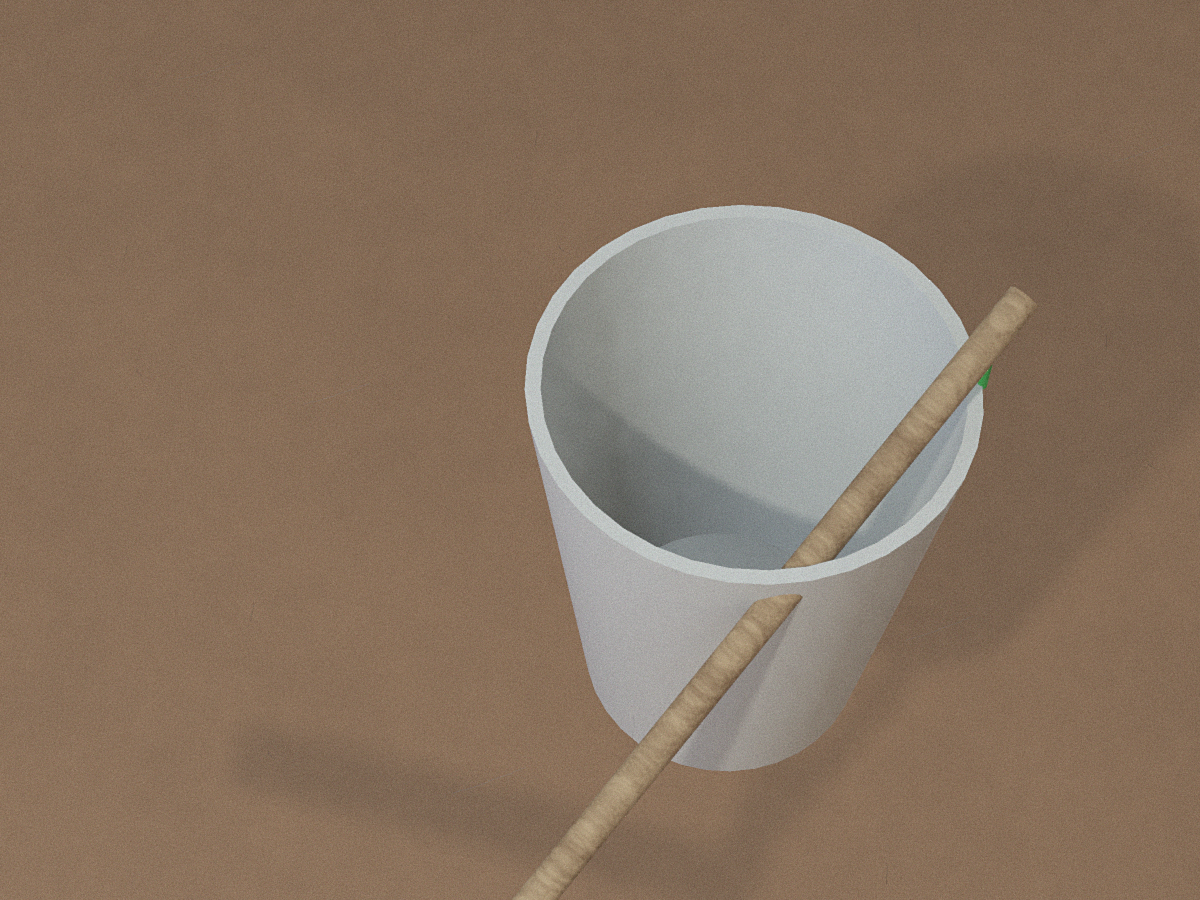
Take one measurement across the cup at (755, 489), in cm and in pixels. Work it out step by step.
True size ≈ 8.3 cm
Opposite edges: (526, 369), (913, 573)
Size in the image = √((913 - 526)² + (573 - 369)²) = 437 px
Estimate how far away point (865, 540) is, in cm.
54.7
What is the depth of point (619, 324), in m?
0.513
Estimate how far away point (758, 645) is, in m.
0.462
